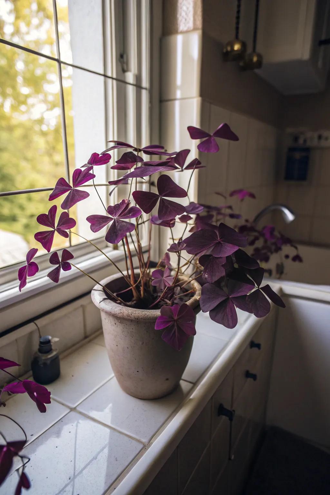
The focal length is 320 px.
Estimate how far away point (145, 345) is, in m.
0.590
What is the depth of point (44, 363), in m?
0.675
